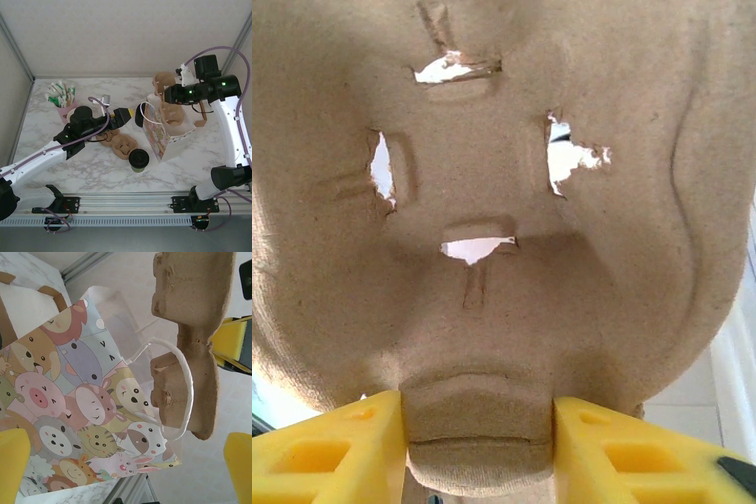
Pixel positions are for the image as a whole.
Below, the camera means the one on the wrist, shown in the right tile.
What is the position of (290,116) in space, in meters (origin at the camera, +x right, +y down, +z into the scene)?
(-0.045, -0.029, 0.084)

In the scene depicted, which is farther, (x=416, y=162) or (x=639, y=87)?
(x=416, y=162)

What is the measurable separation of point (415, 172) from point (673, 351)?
7.4 centimetres

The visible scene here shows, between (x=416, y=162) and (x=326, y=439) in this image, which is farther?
(x=416, y=162)

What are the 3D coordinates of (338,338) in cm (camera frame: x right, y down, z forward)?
(-3.8, 2.0, 9.1)

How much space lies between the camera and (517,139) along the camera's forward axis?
10.6cm

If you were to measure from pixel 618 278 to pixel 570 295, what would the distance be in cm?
1.2

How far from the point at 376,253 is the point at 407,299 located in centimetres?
1.5

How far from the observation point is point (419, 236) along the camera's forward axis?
11.4cm

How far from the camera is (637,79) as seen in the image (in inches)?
3.12

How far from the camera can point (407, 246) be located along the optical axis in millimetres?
114

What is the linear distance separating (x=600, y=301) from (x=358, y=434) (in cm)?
5.6

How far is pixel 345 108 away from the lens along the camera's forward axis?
0.315 feet

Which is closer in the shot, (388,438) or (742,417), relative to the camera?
(388,438)

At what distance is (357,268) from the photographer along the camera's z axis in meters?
0.101

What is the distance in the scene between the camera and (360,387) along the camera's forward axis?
0.092 metres

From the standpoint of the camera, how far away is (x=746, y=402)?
0.354m
